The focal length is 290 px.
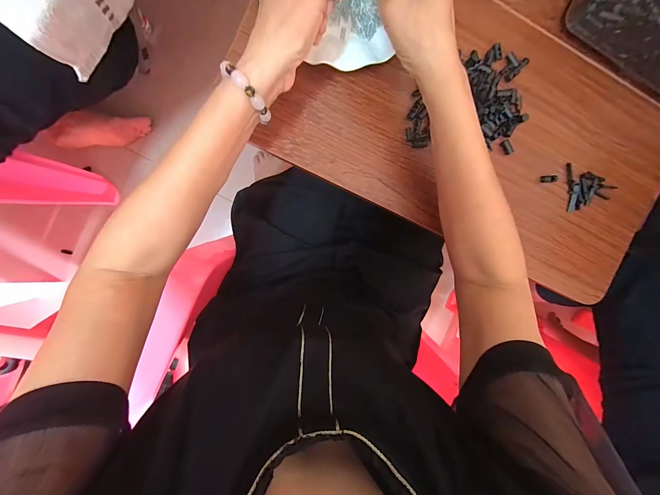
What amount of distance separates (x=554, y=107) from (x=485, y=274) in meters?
0.251

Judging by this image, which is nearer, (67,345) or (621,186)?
(67,345)

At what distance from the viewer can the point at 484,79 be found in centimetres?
34.7

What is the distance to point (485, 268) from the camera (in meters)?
0.292

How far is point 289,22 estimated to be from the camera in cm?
22.0

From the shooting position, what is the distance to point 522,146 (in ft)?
1.219

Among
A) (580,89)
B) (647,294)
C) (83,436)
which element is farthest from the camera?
(647,294)

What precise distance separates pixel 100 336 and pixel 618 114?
1.993 feet

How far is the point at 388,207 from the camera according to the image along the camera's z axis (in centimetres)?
36.7

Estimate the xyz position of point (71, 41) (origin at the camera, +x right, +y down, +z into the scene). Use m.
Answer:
(-0.326, -0.259, 0.363)

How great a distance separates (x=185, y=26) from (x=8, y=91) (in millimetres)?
538

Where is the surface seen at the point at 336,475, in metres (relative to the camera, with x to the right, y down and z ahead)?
(0.004, 0.148, 0.187)

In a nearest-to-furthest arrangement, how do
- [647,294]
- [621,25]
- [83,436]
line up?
1. [83,436]
2. [621,25]
3. [647,294]

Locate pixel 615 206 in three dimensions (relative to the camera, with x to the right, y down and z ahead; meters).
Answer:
(0.387, -0.055, 0.390)

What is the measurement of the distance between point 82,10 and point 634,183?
74.1 centimetres

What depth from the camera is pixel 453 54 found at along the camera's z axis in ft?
0.816

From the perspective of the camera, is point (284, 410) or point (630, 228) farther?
point (630, 228)

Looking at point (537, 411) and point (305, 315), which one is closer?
point (537, 411)

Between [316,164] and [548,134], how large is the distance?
0.302 m

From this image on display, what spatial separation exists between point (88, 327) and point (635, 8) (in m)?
0.591

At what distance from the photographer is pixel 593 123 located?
371 mm

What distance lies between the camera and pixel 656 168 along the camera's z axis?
38.2 centimetres

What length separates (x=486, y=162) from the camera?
0.269 m
